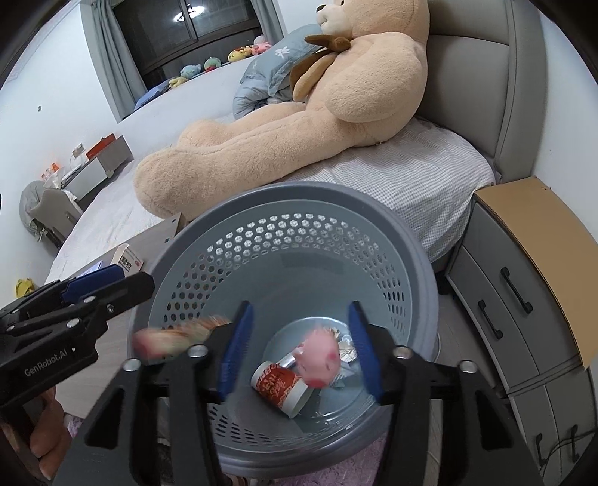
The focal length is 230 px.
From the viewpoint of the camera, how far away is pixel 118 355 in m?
0.175

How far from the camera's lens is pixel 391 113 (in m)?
0.373

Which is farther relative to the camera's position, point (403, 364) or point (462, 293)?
point (462, 293)

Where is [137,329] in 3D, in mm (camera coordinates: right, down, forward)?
(-150, 68, 165)

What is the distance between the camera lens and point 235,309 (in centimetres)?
31.3

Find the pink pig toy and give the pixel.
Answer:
(320,361)

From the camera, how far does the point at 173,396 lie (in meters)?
0.053

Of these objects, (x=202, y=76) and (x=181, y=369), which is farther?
(x=202, y=76)

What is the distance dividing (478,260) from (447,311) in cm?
25.4

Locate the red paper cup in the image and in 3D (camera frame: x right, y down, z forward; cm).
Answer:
(280, 389), at (-2.7, 18.6, 28.0)

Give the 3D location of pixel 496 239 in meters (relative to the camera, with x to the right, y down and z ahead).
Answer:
(0.447, -0.036, 0.380)

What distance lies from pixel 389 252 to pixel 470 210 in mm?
446

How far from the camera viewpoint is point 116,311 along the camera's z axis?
0.094m

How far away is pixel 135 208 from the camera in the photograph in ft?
2.210

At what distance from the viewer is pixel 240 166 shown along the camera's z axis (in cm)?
44.5

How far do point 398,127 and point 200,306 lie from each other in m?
0.593

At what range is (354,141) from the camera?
0.492 metres

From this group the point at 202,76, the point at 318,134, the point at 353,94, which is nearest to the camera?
the point at 353,94

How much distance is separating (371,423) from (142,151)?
6.857 ft
